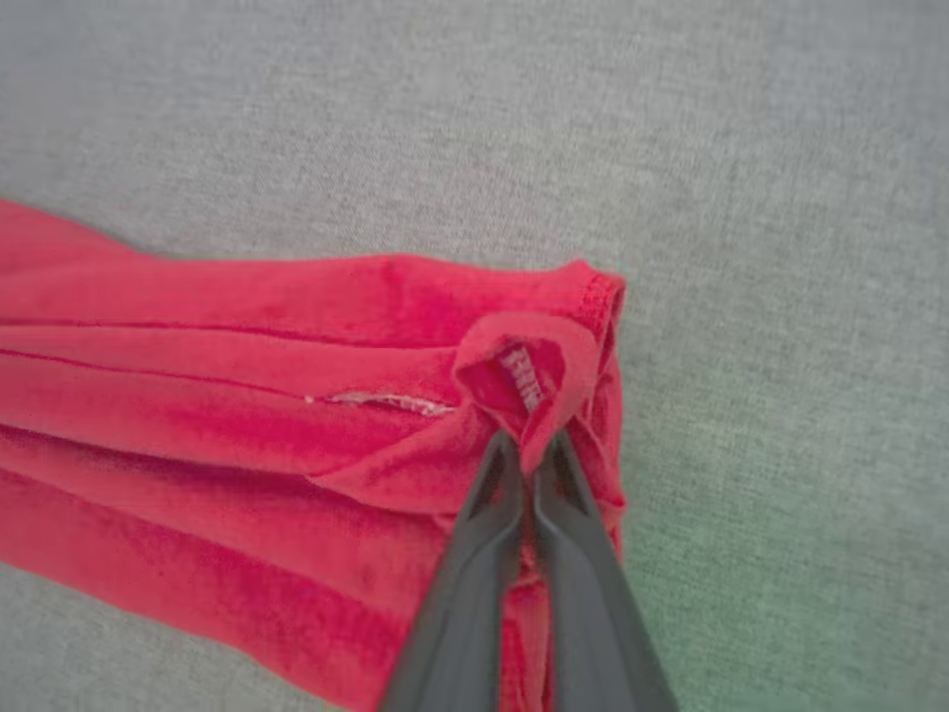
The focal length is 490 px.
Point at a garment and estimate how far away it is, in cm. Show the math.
Position in the image: (181, 396)
Edge pixels: (212, 638), (264, 263)
Apparent span = √((264 − 212)² + (638 − 263)²) = 379 px
Physical span ≈ 10.4 cm
Depth = focal length × physical span ÷ apparent span = 490 × 10.4 ÷ 379 = 13.4 cm
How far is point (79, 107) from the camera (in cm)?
17.3
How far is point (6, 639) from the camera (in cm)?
14.3
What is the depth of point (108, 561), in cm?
13.6
